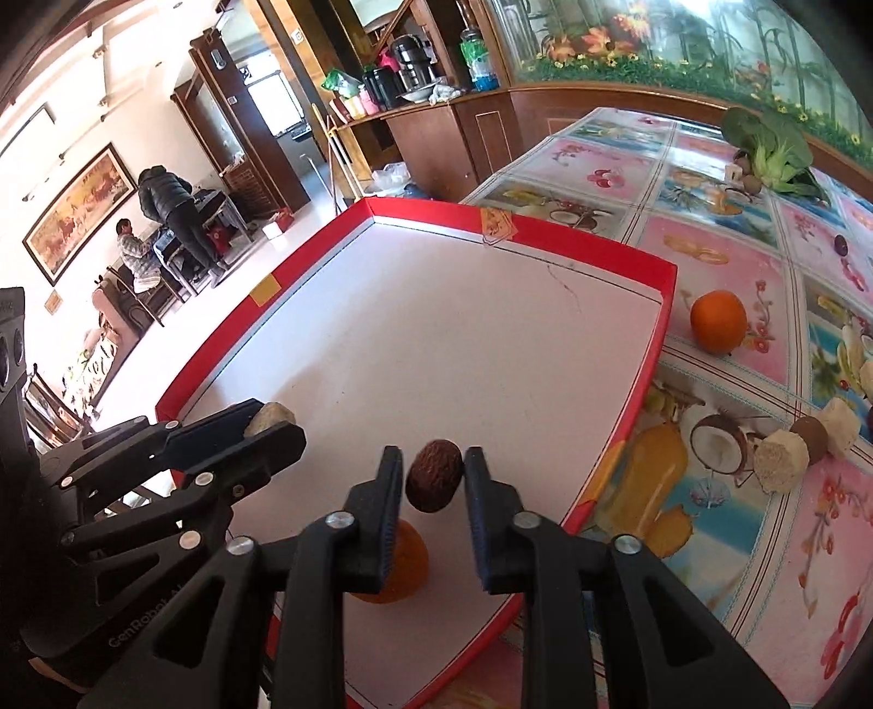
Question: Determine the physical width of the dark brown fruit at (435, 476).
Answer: 0.018 m

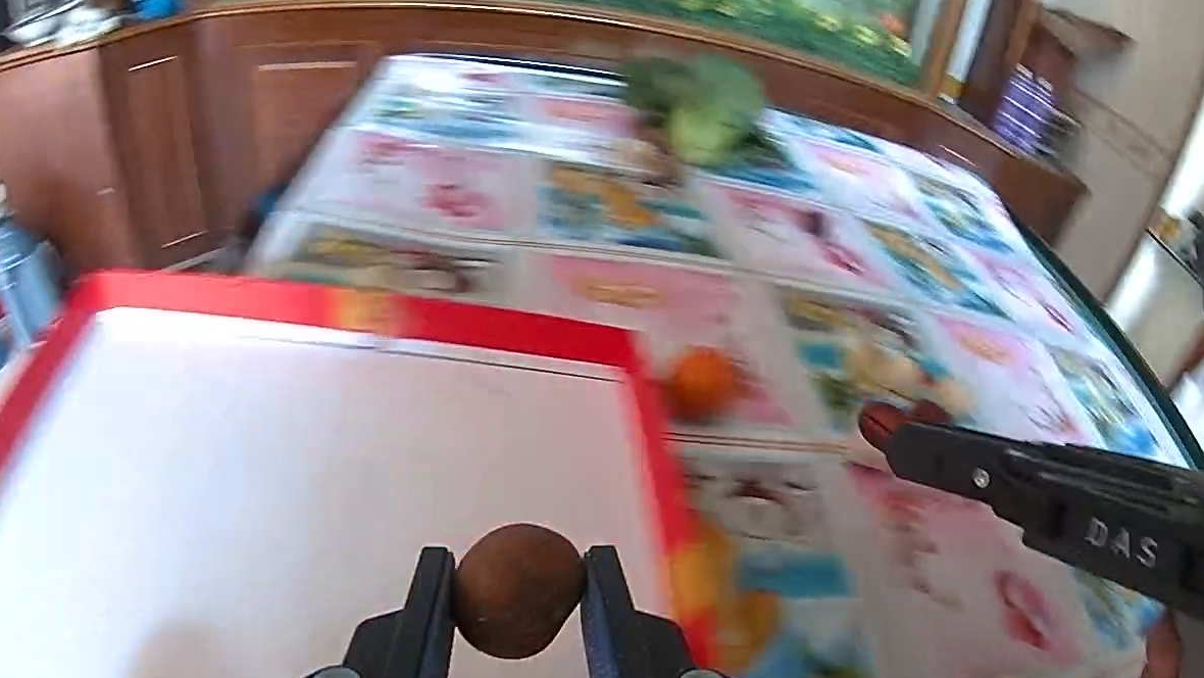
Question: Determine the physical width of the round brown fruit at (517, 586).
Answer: 0.022 m

